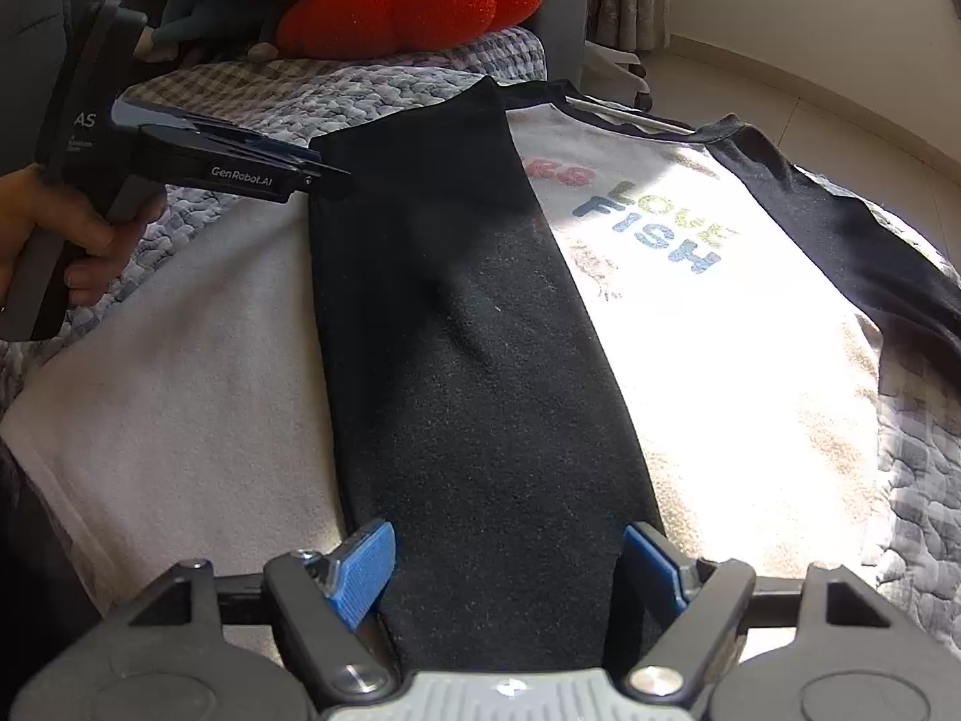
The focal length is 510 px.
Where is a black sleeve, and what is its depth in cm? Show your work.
Pixel: (475, 365)
Opposite edges: (334, 454), (605, 356)
Size in the image = √((605 - 334)² + (454 - 356)²) = 288 px
Physical size ≈ 10.4 cm
Distance from the camera = focal length × physical size / size in the image = 510 × 10.4 / 288 = 18.4 cm
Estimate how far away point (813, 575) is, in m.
0.08
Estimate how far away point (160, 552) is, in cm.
14.8
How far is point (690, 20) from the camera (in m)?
1.55
